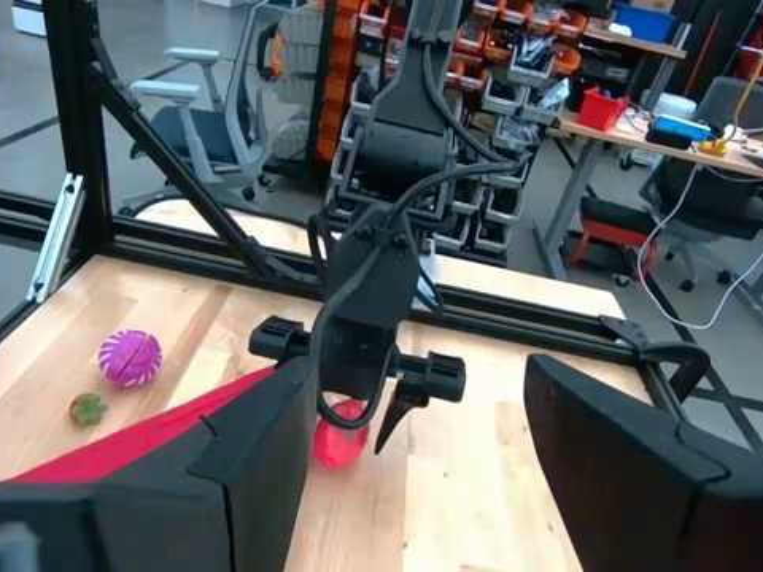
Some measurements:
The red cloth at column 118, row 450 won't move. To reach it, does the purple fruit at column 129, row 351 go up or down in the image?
Down
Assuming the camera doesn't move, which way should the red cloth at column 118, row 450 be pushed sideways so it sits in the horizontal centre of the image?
Right
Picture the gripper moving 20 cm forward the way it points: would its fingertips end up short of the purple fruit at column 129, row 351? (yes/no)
Yes
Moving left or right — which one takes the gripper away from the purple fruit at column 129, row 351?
Right
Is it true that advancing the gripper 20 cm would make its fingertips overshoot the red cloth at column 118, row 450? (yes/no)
No
